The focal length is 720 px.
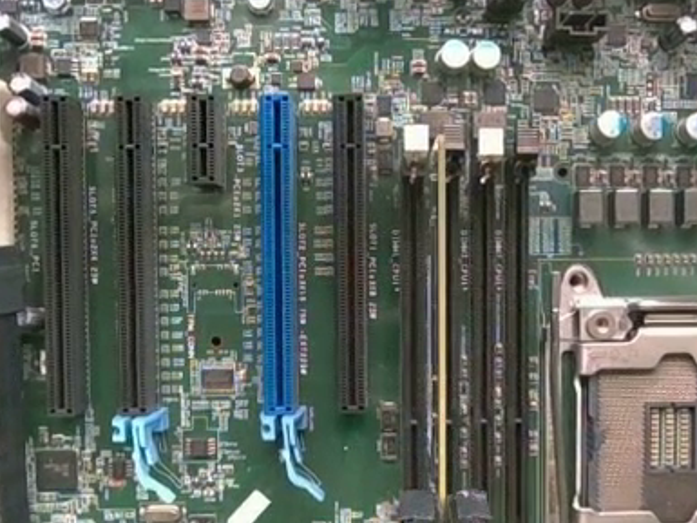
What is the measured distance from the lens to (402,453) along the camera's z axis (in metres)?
0.21

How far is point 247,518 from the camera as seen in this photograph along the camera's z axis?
0.694 ft

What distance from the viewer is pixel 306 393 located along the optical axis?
0.21 meters

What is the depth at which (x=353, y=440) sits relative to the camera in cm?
21.1

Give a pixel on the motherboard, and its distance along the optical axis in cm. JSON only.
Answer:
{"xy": [210, 301], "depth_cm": 21.3}

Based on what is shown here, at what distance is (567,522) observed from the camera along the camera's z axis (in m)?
0.20

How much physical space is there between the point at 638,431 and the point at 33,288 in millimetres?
184

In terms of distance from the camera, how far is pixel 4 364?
7.88 inches

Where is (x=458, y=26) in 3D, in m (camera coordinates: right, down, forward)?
(0.033, -0.070, 0.212)

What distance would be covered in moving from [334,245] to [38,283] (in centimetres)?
8.7

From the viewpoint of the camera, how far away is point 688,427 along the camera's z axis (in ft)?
0.68

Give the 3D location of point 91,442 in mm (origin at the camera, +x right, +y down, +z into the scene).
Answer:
(-76, 54, 214)

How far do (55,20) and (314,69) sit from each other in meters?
0.08

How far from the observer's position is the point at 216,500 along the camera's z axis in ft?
0.70

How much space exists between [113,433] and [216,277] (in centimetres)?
5.5
